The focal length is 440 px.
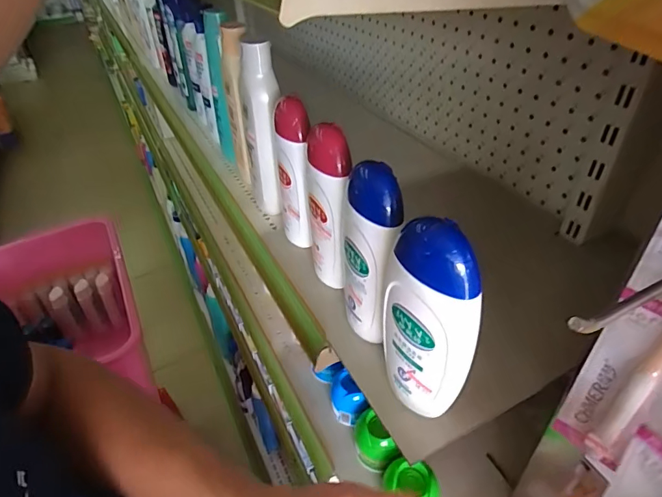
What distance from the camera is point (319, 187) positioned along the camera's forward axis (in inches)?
16.06

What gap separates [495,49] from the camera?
554 mm

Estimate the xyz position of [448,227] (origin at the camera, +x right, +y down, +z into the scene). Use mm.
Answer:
(72, -13, 274)

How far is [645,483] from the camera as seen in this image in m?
0.221

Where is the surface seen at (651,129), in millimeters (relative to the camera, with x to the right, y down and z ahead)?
(290, -108, 405)

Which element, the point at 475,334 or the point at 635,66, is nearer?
the point at 475,334

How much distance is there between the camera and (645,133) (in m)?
0.411

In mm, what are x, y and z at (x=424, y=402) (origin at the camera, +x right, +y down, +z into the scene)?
(72, 120, 351)

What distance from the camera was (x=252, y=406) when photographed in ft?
4.459

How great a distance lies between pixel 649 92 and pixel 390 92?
1.499ft

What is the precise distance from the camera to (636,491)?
0.229 m

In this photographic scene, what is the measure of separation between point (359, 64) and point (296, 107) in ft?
1.401

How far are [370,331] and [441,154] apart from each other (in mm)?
411

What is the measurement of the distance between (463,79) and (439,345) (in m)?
0.462

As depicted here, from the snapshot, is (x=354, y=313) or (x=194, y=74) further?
(x=194, y=74)

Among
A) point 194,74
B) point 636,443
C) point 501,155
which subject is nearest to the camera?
point 636,443

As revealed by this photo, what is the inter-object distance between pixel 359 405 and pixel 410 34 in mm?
563

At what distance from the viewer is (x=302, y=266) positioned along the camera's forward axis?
1.771 ft

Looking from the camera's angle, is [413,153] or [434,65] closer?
[434,65]

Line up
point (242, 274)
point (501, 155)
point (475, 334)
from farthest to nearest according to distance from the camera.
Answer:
point (242, 274)
point (501, 155)
point (475, 334)

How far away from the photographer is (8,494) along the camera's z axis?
227 mm

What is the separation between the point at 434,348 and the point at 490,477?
0.416 meters

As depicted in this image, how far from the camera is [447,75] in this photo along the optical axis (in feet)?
2.144
